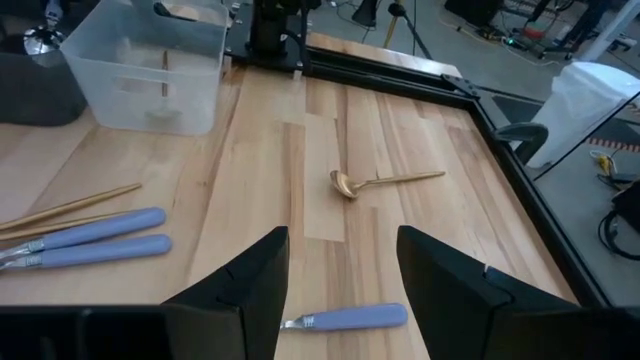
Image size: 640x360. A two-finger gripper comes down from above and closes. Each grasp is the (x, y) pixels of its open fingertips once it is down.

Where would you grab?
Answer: [[325, 162], [361, 216]]

